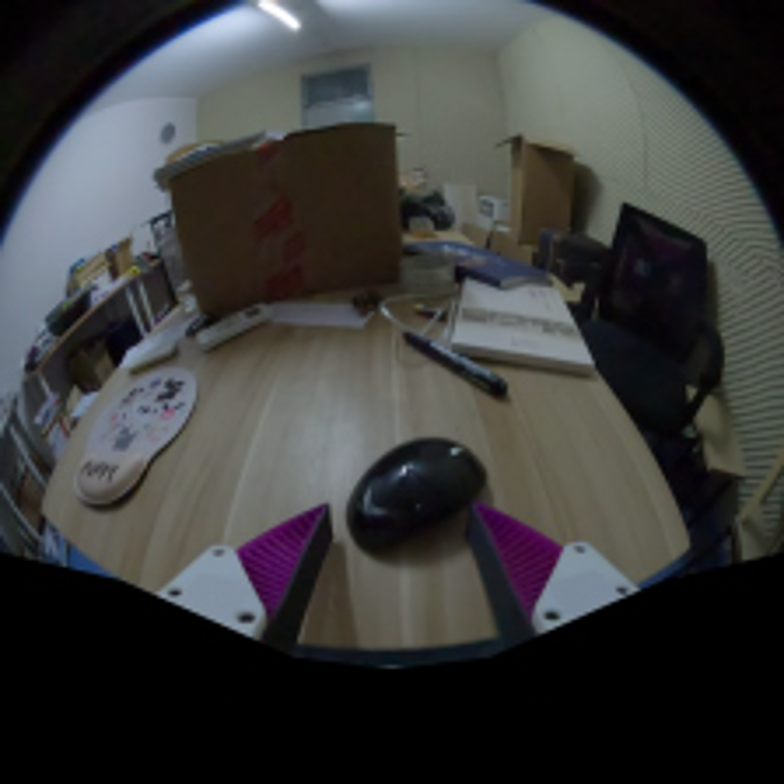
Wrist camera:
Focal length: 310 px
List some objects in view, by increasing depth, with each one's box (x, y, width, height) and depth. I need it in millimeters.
- black computer mouse: [346, 438, 140, 112], 189 mm
- black pen: [402, 332, 106, 64], 312 mm
- white book: [452, 280, 143, 94], 369 mm
- cardboard box: [168, 122, 234, 193], 440 mm
- white remote control: [196, 304, 77, 46], 454 mm
- blue book: [402, 242, 151, 48], 566 mm
- black office chair: [536, 228, 73, 98], 1385 mm
- cardboard box: [497, 136, 77, 109], 1406 mm
- cardboard box: [490, 228, 46, 38], 2127 mm
- cardboard box: [458, 224, 32, 24], 2520 mm

